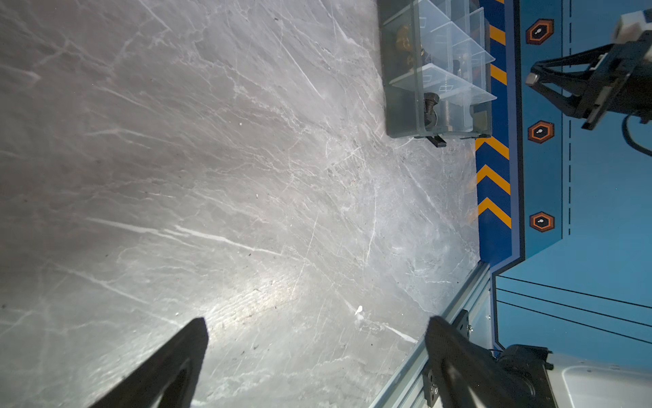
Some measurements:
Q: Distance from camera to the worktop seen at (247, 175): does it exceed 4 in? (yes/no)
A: Yes
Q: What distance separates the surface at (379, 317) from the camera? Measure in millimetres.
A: 292 mm
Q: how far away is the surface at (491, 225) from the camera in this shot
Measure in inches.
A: 24.2 in
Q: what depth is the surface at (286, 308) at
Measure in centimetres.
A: 19.9 cm
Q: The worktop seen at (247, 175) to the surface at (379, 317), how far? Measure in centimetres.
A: 23.7 cm
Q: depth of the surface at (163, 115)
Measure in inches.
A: 5.5 in
